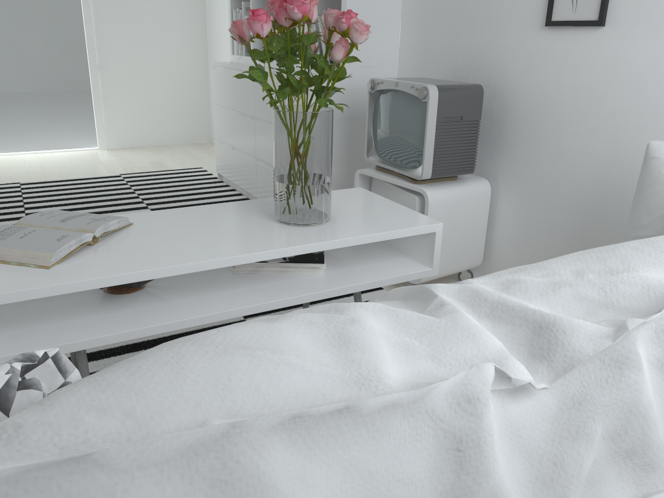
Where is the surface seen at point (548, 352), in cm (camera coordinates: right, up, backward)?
(12, -6, -31)

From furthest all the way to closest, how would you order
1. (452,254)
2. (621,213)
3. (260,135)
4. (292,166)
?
(260,135) > (452,254) > (621,213) > (292,166)

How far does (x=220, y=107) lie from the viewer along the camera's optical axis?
155 inches

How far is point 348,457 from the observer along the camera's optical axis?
0.77 ft

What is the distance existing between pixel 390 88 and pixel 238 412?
85.5 inches

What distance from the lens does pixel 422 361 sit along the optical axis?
0.30 m

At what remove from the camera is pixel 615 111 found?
6.09ft

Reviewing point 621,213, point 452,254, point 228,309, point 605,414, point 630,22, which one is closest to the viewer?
point 605,414

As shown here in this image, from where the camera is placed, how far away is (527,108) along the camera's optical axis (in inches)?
85.4

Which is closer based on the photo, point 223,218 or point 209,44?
point 223,218

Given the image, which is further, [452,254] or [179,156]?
[179,156]

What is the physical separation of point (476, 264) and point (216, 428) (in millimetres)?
2346

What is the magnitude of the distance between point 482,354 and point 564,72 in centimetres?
196

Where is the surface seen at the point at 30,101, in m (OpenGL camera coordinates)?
(-4.41, 2.16, -8.42)

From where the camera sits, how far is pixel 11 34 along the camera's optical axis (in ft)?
30.4

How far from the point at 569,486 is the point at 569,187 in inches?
75.9

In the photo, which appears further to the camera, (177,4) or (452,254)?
(177,4)

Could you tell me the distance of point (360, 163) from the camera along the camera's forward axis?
2907 mm

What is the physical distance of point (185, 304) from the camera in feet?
4.64

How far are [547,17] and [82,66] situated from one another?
31.6 ft

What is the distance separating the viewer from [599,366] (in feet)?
1.06

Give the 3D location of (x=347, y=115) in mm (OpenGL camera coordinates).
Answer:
(77, 645, -2784)

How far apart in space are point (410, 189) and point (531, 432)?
1.96 metres
